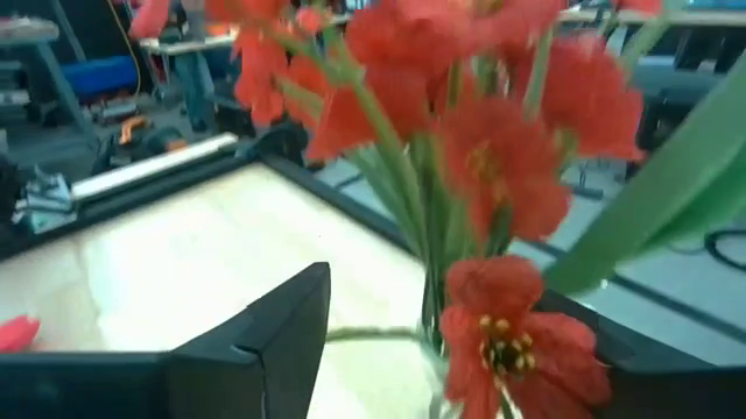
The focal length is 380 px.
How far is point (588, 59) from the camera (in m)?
0.089
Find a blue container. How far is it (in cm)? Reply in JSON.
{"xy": [97, 76], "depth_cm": 323.5}
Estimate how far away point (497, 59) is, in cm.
8.6
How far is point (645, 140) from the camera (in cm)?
193.2
